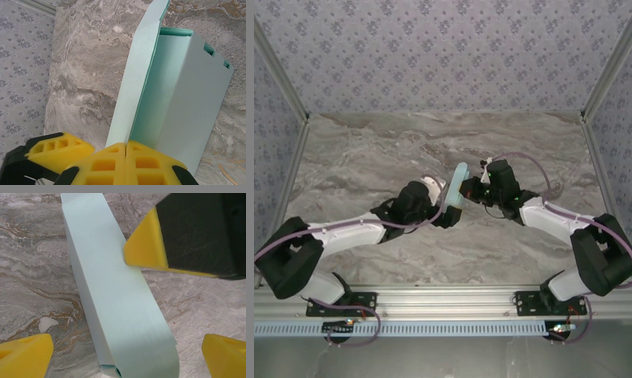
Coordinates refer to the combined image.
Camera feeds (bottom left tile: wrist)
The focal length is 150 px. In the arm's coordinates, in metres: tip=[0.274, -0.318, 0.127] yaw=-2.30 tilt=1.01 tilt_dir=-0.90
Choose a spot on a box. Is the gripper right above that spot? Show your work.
Box: pixel (115, 293)
Going straight down, the gripper lands at: (126, 342)
Error right in the picture ≈ -0.010 m
Error up in the picture ≈ 0.032 m
Picture right, in the arm's axes = (cos(yaw), sin(yaw)) = (cos(-2.30), sin(-2.30)) = (-0.666, -0.746)
Picture up, in the arm's axes = (-sin(yaw), cos(yaw)) = (0.746, -0.666)
Move = error right · picture right + error up · picture up = -0.010 · (-0.666, -0.746) + 0.032 · (0.746, -0.666) = (0.031, -0.014) m
Target = tip + move = (0.274, -0.318) + (0.031, -0.014) = (0.305, -0.332) m
Distance to move = √(0.031² + (-0.014)²) = 0.034 m
Lined up (within 0.02 m)? 0.034 ≥ 0.02, so no
